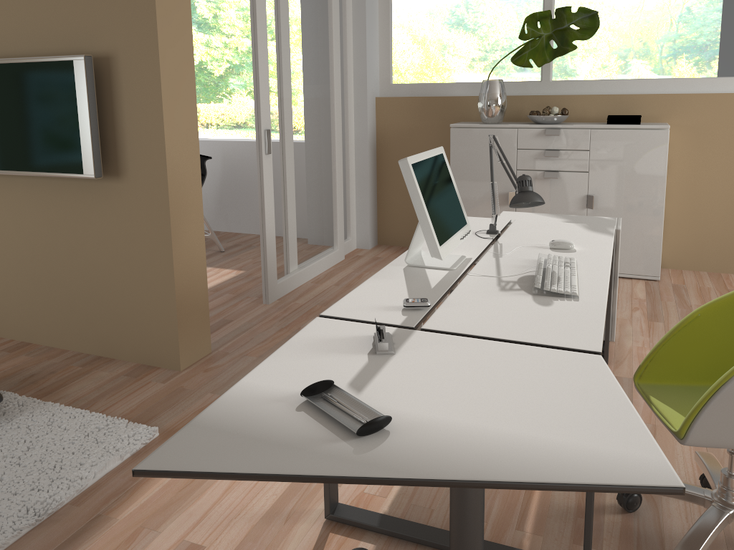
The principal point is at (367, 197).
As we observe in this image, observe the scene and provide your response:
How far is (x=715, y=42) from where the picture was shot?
4495 mm

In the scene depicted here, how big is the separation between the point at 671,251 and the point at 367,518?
3613mm

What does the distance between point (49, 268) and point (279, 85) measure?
174cm

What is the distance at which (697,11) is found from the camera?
451cm

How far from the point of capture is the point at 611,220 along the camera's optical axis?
327 cm

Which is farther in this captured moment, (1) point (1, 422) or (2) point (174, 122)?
(2) point (174, 122)

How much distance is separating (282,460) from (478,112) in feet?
13.9

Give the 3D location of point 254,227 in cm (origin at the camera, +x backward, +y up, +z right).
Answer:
(-611, -29, -109)

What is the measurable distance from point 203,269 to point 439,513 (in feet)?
5.72

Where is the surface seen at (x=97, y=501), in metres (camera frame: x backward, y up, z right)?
(-2.13, -1.03, -0.91)

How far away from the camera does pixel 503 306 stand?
1951 millimetres

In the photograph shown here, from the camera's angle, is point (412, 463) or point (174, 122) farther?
point (174, 122)

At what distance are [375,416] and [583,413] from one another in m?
0.43

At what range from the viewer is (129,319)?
3201mm

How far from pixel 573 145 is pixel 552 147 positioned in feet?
0.47

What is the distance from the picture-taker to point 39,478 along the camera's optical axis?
87.2 inches

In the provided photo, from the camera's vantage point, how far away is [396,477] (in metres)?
1.10

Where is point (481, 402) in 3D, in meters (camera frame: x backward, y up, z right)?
(-1.35, -0.44, 0.25)

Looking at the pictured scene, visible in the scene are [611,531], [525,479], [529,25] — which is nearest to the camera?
[525,479]

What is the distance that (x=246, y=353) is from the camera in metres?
3.33

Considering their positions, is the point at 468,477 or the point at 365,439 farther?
the point at 365,439

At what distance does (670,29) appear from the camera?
15.1 feet

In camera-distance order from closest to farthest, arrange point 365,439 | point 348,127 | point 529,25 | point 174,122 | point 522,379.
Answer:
1. point 365,439
2. point 522,379
3. point 174,122
4. point 529,25
5. point 348,127
